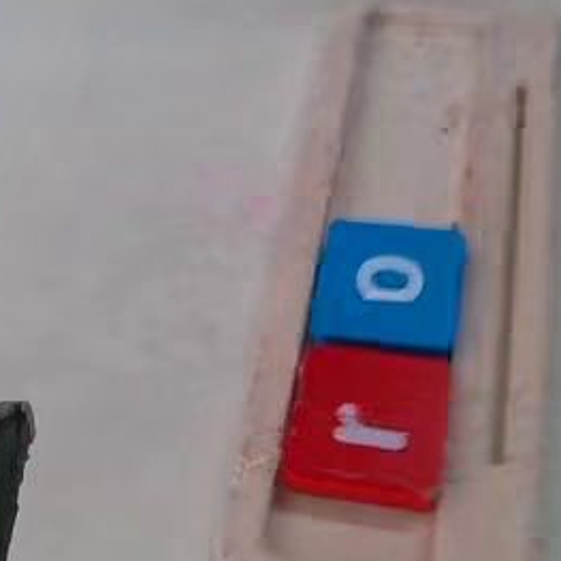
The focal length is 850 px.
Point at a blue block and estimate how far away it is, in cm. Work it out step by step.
Position in the image: (387, 291)
Edges: (319, 279), (462, 292)
Size in the image = sqrt((462 - 319)**2 + (292 - 279)**2) = 144 px
Actual size ~ 3.1 cm
Depth = focal length * actual size / size in the image = 850 * 3.1 / 144 = 18.3 cm
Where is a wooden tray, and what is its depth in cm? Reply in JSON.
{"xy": [429, 122], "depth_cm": 21.2}
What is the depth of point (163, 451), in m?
0.175
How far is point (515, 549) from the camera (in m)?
0.159
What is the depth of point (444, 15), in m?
0.227
